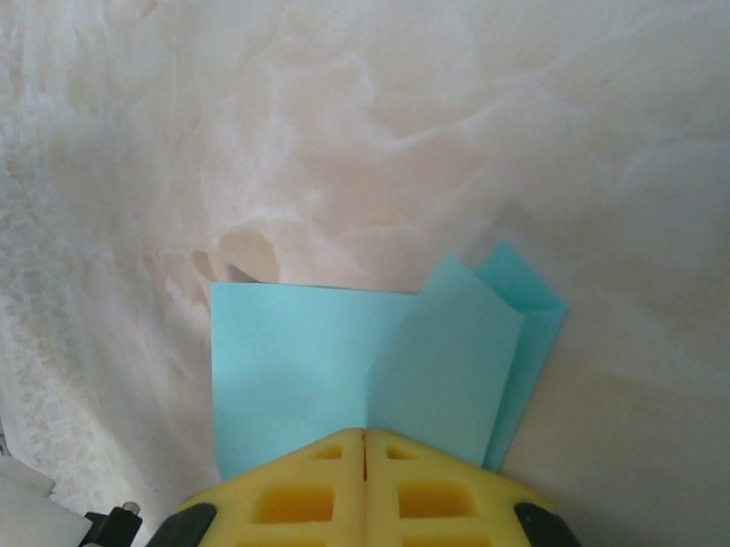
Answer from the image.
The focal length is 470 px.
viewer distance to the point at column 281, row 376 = 11.0 centimetres
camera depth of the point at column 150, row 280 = 15.6 centimetres
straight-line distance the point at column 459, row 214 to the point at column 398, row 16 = 3.2 centimetres
